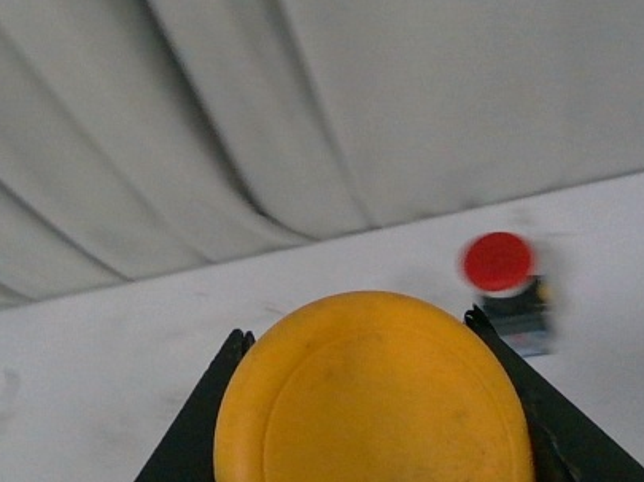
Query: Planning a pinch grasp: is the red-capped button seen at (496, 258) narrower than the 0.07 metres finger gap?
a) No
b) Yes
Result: b
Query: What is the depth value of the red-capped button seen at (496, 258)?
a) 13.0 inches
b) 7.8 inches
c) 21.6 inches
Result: a
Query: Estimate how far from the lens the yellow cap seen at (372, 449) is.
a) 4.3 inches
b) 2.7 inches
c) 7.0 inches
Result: b
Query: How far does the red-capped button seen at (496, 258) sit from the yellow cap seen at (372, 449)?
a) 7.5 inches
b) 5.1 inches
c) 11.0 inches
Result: c
